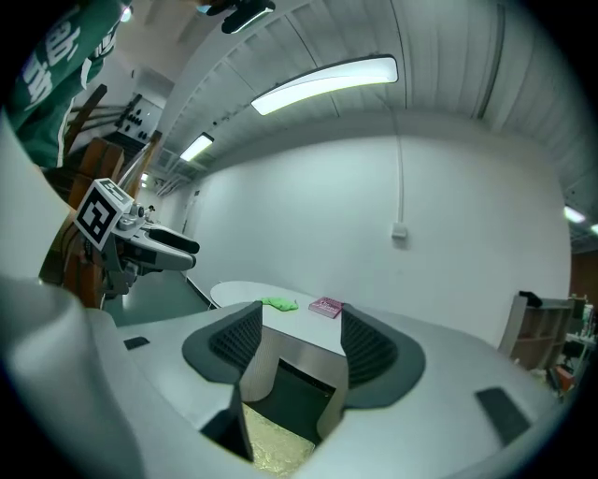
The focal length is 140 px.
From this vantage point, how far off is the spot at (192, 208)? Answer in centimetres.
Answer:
263.6 centimetres.
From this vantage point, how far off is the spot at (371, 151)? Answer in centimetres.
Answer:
98.3 centimetres.
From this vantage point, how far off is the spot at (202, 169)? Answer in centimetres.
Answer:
258.9 centimetres.
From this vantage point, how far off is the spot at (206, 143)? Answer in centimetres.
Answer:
155.5 centimetres.
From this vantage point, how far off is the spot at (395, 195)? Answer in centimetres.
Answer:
84.9 centimetres.
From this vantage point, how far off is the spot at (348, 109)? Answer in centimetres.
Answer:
112.1 centimetres.
